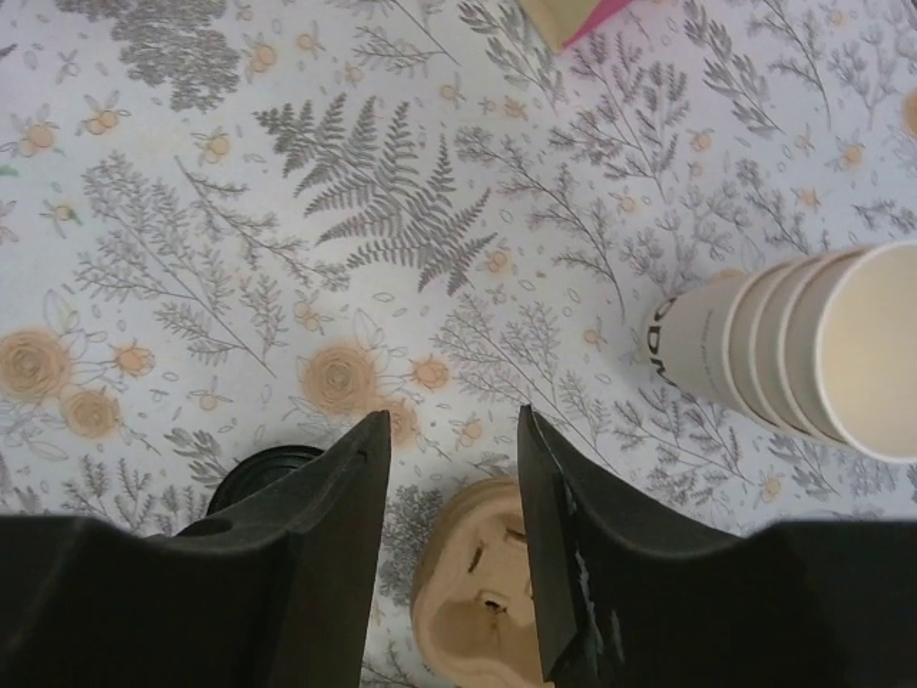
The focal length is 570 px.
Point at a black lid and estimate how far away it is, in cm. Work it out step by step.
Location: (262, 469)
Opposite edges: (212, 496), (304, 446)
Size in pixels = sqrt((304 - 212)**2 + (496 - 446)**2) = 105 px
Actual size ~ 5.7 cm
Distance from the camera = focal length * actual size / size in pixels = 570 * 5.7 / 105 = 30.9 cm
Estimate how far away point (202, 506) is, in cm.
33.3
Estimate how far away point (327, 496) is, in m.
0.09
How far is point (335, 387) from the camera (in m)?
0.34
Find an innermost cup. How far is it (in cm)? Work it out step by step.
Location: (867, 333)
Opposite edges: (866, 257), (866, 452)
Size in pixels = 452 - 257 = 195 px
Actual size ~ 7.7 cm
Distance from the camera = focal length * actual size / size in pixels = 570 * 7.7 / 195 = 22.5 cm
